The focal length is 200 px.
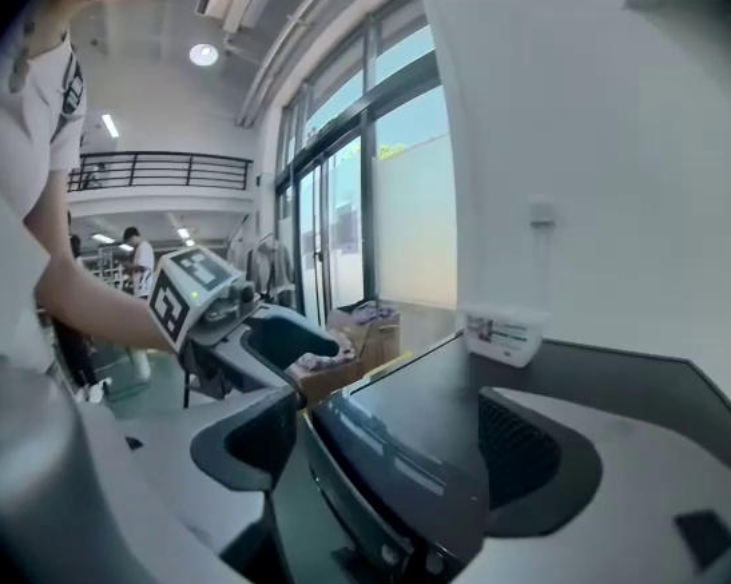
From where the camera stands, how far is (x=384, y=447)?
0.177m

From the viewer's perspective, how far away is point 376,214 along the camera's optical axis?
1768 mm

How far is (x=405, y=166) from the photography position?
146.1 cm

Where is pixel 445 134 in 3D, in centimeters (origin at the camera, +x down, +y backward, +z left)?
(-114.1, -116.2, -55.0)

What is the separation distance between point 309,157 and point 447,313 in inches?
107.82

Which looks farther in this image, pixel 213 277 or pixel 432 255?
pixel 432 255

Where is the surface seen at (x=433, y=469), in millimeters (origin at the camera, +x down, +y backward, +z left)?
(164, -142, -59)

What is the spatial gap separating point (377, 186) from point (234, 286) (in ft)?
5.942

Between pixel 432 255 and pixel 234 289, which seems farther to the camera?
pixel 432 255

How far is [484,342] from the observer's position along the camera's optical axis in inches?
13.24

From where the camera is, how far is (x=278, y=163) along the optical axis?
3399 millimetres

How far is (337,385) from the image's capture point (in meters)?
1.084

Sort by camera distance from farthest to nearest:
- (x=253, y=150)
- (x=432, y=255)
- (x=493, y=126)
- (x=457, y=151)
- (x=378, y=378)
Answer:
(x=253, y=150)
(x=432, y=255)
(x=457, y=151)
(x=493, y=126)
(x=378, y=378)

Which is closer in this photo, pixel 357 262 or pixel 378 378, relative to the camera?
pixel 378 378

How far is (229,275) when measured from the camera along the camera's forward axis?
0.203 m

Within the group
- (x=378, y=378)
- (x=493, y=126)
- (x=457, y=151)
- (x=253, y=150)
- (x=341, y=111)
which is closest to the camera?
(x=378, y=378)

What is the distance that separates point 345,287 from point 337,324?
0.907 meters

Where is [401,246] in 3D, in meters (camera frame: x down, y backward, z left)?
(-0.373, -1.604, -0.292)

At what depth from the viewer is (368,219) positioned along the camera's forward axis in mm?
1788

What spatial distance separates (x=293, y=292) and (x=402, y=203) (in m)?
2.415

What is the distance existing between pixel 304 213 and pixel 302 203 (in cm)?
16.3

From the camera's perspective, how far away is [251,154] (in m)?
3.639

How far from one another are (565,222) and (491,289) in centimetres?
41.8
